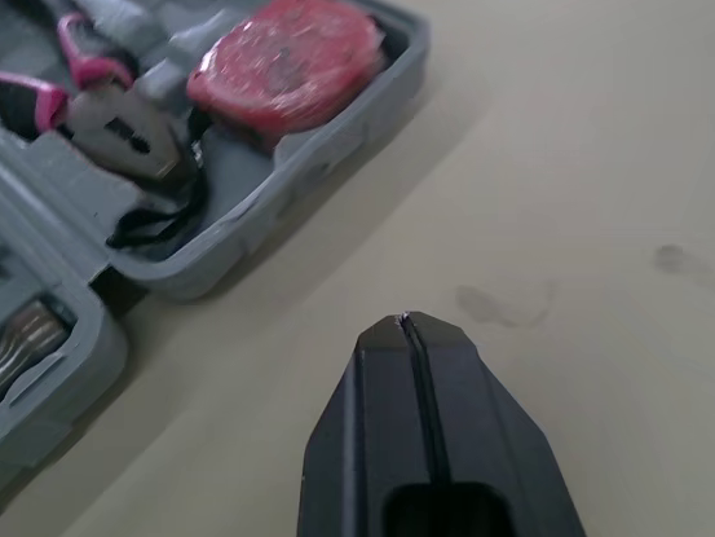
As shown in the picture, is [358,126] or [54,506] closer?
[54,506]

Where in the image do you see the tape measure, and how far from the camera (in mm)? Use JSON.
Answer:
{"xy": [285, 62], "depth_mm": 158}

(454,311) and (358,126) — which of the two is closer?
(454,311)

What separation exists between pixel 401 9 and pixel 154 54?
94 millimetres

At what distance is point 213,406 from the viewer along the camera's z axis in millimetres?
123

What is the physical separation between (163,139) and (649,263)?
0.471ft

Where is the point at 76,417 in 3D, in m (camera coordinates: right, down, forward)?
(-0.072, 0.038, 0.127)

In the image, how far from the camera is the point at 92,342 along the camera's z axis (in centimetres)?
12.2

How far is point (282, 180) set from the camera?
0.457 feet

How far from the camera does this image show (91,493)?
4.59 inches

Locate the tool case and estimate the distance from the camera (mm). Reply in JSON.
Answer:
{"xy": [327, 168], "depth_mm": 150}

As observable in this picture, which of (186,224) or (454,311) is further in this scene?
(186,224)

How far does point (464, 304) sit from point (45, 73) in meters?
0.182

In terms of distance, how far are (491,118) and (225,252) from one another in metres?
0.091

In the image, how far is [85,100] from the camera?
17.2 centimetres

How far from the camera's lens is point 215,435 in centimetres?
11.9

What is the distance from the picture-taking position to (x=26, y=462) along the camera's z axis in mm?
120

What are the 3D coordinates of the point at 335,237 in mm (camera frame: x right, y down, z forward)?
(-6, -9, 143)

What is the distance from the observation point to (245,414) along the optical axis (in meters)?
0.121
